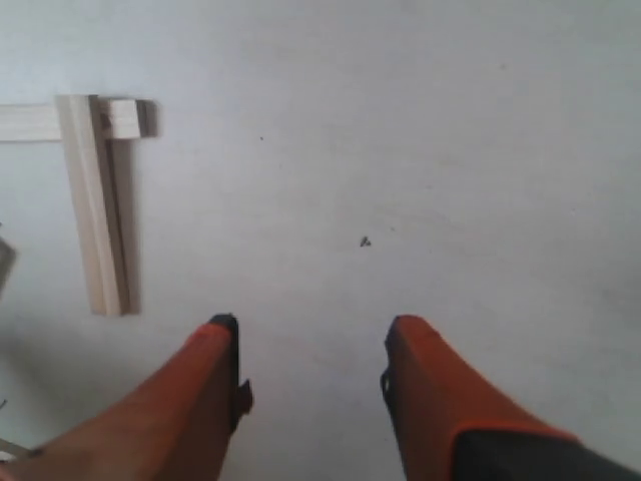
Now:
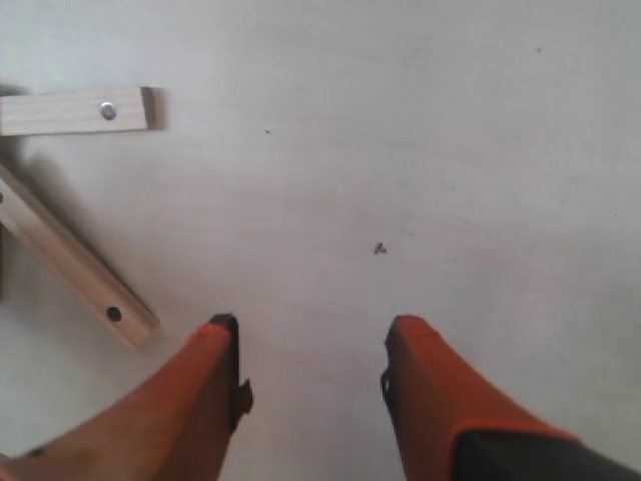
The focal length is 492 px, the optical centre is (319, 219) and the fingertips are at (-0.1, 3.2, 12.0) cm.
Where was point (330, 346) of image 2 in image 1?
[321, 335]
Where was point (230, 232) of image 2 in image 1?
[223, 231]
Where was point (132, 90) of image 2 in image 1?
[127, 103]
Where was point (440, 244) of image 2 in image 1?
[419, 237]
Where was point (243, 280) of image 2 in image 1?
[235, 275]
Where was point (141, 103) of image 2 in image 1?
[136, 115]
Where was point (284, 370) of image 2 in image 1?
[279, 359]
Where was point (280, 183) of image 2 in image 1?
[271, 185]
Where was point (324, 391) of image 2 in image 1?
[317, 377]
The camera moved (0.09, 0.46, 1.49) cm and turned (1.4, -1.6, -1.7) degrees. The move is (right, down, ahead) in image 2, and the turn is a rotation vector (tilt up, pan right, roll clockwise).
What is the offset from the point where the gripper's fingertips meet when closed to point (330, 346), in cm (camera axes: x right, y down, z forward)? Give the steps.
Match in image 1: (321, 335)
Lens distortion: small
Without the rotation = (321, 335) rotated by (-1.4, 1.6, 1.7) degrees = (331, 348)
Shift in y = 348 − 346 = 2 px, too small to triangulate
Estimated depth ≈ 21.1 cm
Right of the camera = (x − centre x) × depth / focal length = (330 − 319) × 21.1 / 492 = 0.5 cm
Down from the camera = (y − centre y) × depth / focal length = (346 − 219) × 21.1 / 492 = 5.4 cm
From the fingertips = (right, down, depth) − fingertips = (0.5, 5.4, 21.1) − (-0.1, 3.2, 12.0) = (0.6, 2.2, 9.1) cm
Between the fingers? no
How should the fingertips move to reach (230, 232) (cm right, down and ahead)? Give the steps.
Match in image 1: (223, 231)
Lens distortion: small
Without the rotation = (223, 231) rotated by (-1.4, 1.6, 1.7) degrees = (237, 240)
Shift in y = 240 − 232 = 8 px, too small to triangulate
Estimated depth ≈ 21.5 cm
Right of the camera = (x − centre x) × depth / focal length = (230 − 319) × 21.5 / 492 = -3.9 cm
Down from the camera = (y − centre y) × depth / focal length = (232 − 219) × 21.5 / 492 = 0.6 cm
From the fingertips = (right, down, depth) − fingertips = (-3.9, 0.6, 21.5) − (-0.1, 3.2, 12.0) = (-3.8, -2.6, 9.5) cm
Between the fingers? no
